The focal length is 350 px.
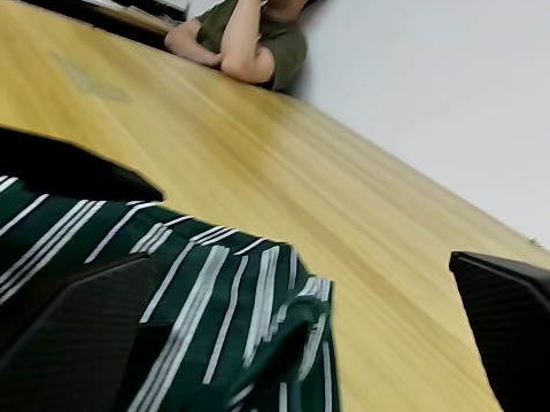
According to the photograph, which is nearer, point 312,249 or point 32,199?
point 32,199

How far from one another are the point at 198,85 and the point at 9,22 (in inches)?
10.40

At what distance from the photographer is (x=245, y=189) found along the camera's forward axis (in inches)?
13.67

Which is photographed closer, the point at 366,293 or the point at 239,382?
the point at 239,382

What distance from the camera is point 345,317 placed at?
0.228 m

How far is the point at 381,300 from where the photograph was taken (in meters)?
0.265

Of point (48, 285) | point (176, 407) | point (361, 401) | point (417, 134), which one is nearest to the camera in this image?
point (48, 285)

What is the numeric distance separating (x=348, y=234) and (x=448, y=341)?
0.135 m

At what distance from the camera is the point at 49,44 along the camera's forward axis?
0.511 m

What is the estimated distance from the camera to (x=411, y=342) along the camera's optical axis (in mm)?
232

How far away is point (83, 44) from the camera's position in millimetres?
573

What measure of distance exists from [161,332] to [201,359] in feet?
0.071

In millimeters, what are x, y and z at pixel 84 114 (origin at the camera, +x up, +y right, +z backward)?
(86, -179, -353)

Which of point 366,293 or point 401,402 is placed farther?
point 366,293

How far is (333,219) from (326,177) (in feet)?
0.403

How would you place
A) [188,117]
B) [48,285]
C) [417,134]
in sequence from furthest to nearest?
[417,134] → [188,117] → [48,285]

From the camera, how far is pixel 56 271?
164 mm

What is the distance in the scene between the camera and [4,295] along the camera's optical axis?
14.6cm

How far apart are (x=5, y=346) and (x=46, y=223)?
14.7 centimetres

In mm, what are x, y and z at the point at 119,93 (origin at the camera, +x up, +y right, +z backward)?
(134, -185, -448)

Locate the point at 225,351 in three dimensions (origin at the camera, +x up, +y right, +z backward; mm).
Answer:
(-67, -23, -158)

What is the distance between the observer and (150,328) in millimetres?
155

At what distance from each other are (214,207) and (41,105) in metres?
0.188
